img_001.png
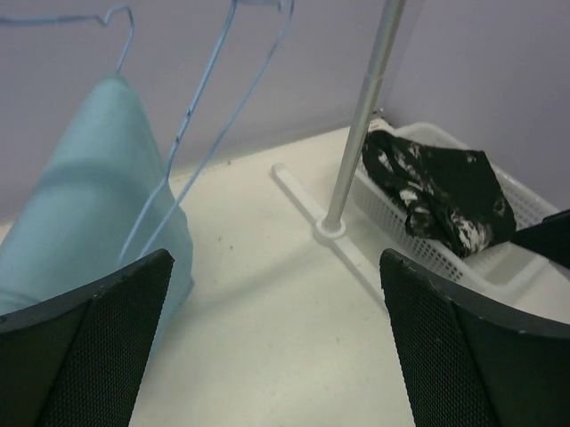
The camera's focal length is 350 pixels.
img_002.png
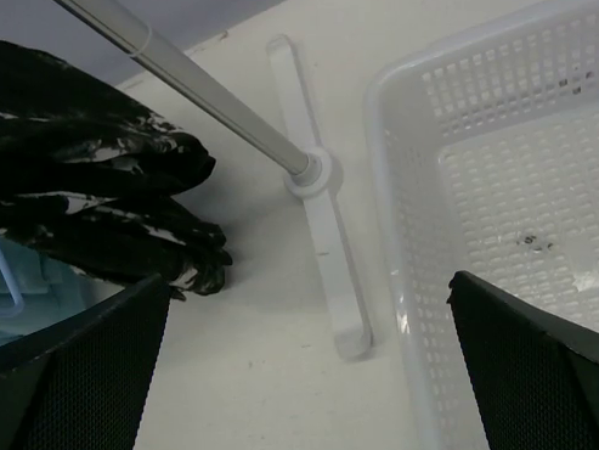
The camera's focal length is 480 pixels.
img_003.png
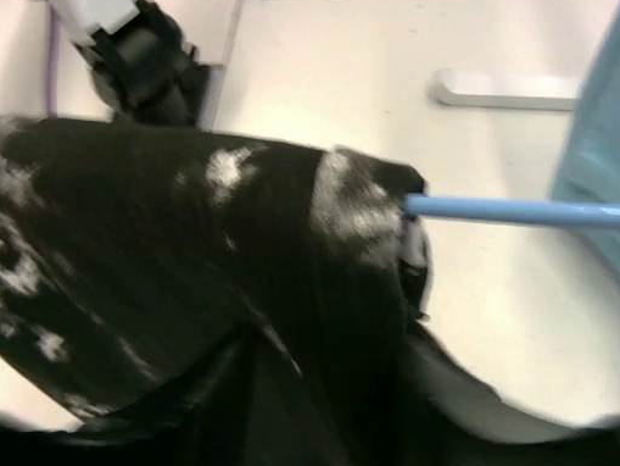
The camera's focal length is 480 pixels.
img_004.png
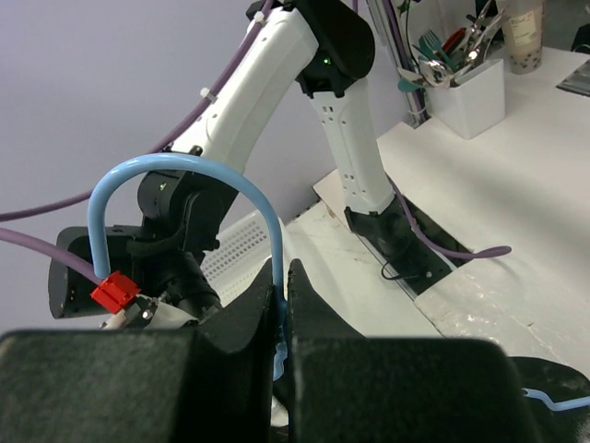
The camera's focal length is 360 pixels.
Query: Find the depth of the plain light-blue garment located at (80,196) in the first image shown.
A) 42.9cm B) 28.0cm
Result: B
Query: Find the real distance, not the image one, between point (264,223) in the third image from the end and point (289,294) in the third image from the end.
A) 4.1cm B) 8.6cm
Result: B
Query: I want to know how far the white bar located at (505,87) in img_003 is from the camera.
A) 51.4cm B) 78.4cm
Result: A
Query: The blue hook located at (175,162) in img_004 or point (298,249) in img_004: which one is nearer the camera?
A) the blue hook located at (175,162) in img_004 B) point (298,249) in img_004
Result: A
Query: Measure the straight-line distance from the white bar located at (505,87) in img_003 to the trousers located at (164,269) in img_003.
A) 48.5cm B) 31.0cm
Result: A
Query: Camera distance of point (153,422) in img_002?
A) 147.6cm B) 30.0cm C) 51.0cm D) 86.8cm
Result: C
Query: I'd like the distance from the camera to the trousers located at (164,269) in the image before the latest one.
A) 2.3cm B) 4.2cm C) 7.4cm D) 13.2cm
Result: D
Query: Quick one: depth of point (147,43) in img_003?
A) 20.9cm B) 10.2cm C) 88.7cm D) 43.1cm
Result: D
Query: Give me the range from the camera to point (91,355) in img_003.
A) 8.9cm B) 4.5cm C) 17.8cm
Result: C
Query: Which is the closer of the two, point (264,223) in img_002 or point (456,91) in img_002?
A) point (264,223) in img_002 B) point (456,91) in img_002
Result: B
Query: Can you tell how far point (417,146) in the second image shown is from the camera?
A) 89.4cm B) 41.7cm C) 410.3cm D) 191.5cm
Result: B
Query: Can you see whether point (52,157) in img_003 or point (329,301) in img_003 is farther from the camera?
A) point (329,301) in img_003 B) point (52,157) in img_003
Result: B
